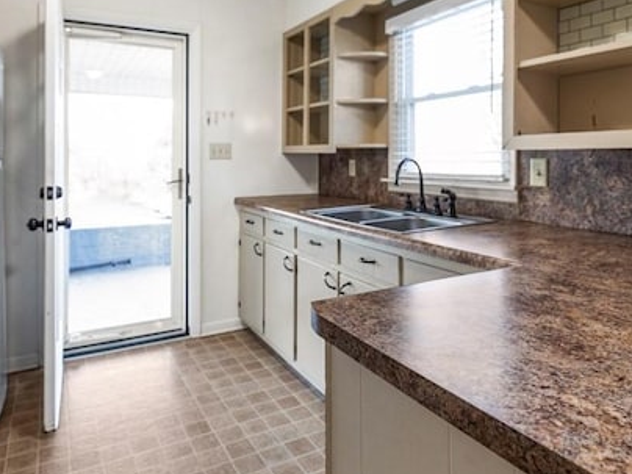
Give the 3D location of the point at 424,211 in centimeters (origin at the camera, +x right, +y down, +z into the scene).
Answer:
(55, -13, 258)

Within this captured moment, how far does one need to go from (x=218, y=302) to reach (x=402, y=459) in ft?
9.14

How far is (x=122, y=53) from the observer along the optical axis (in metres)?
4.30

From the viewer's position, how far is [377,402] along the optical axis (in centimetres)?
88

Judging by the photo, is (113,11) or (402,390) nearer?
(402,390)

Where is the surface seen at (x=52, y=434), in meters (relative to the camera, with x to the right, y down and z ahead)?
(-1.12, 0.83, 2.23)

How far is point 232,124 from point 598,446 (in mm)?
3176

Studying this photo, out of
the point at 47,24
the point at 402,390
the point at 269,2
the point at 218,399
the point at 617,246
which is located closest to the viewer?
the point at 402,390

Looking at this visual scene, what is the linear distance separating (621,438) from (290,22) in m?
3.44

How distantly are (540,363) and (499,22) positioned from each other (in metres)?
1.92

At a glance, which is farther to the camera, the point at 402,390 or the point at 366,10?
the point at 366,10

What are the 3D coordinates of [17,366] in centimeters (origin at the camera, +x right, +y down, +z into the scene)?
(-168, 72, 292)

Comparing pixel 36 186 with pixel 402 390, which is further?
pixel 36 186

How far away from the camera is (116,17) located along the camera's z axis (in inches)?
117

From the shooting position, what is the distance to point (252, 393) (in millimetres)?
2619

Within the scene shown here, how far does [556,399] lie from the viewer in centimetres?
62

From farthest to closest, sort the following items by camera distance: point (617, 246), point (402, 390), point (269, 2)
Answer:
1. point (269, 2)
2. point (617, 246)
3. point (402, 390)

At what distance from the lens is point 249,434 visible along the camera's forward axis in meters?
2.25

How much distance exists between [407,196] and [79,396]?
1964 millimetres

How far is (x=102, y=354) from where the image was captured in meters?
3.12

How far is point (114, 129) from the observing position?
549 centimetres

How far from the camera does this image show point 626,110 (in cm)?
178

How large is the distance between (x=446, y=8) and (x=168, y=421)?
2.31 metres
